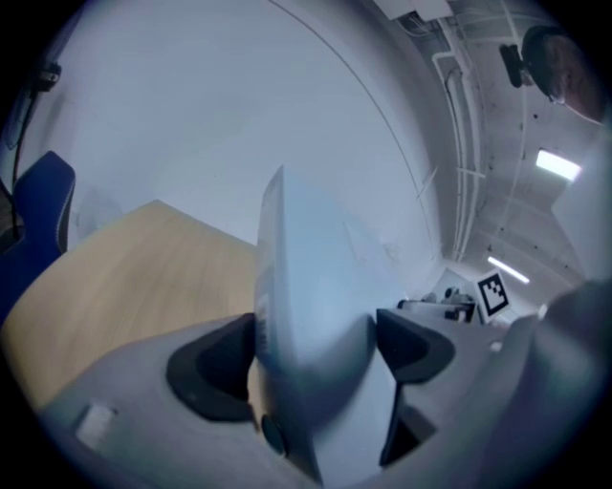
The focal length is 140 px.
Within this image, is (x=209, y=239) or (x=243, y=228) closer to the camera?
(x=209, y=239)

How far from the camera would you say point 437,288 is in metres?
3.487

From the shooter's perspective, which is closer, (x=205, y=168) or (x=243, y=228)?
(x=205, y=168)

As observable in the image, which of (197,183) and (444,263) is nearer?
(197,183)

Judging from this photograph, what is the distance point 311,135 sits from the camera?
0.695 m

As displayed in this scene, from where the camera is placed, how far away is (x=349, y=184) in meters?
0.951

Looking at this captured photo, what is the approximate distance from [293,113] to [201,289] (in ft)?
2.876

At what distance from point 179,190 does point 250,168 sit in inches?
14.40

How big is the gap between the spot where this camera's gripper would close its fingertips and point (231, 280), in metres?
0.446

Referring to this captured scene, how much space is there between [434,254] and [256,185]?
378.1 centimetres

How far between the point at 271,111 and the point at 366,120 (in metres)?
0.657

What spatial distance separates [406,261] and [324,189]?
1.900 m

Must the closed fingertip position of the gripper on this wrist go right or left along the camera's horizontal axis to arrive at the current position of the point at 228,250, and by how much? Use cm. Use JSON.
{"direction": "left", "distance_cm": 37.2}

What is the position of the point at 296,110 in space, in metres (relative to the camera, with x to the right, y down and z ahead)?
(-0.072, -0.700, 0.600)

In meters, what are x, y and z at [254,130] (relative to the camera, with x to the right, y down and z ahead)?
(-0.270, -0.545, 0.569)

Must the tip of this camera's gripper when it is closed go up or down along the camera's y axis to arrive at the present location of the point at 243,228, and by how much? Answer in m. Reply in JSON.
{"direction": "up", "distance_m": 0.131}

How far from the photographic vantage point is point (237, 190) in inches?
26.08

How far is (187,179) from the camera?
0.526 metres

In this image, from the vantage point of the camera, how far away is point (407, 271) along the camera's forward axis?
2.208m

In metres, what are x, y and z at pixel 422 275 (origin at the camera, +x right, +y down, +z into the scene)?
(2.609, 0.774, 2.842)

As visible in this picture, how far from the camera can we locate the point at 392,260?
123.4 cm

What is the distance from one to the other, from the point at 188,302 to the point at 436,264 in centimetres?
480.7

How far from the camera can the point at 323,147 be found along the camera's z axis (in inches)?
29.79

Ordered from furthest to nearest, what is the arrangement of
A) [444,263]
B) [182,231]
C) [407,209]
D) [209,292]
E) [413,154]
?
[444,263], [407,209], [413,154], [182,231], [209,292]

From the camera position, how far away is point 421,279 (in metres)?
2.968

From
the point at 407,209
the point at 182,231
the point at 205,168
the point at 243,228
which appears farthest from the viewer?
the point at 407,209

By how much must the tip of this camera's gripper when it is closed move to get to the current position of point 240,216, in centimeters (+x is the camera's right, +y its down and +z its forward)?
(-38.3, -19.5, 61.1)
